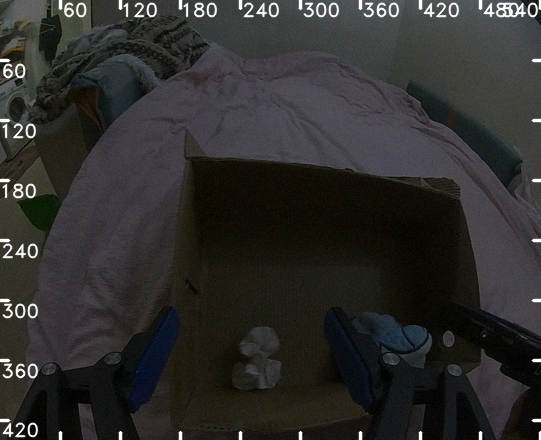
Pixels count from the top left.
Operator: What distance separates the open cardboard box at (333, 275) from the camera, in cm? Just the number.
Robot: 25.6
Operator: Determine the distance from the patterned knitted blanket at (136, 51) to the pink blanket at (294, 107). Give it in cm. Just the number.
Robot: 55.6
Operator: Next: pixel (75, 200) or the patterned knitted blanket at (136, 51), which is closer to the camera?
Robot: pixel (75, 200)
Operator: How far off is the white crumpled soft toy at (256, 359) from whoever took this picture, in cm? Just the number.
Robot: 18.1
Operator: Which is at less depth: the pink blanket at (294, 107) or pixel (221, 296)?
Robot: pixel (221, 296)
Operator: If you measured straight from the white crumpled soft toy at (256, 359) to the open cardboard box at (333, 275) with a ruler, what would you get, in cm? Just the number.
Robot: 12.4
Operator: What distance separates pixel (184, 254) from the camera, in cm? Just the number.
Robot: 15.4
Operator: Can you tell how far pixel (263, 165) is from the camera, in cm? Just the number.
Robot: 17.6
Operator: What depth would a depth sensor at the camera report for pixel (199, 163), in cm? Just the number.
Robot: 16.9
